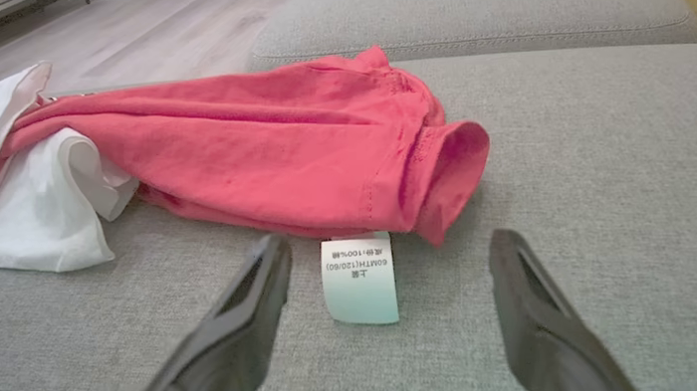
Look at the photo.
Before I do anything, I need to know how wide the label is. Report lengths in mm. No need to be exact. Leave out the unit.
25

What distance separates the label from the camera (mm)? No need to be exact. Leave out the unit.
172

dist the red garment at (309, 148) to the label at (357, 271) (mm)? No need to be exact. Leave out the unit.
78

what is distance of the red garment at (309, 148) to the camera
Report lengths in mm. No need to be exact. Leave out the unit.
226

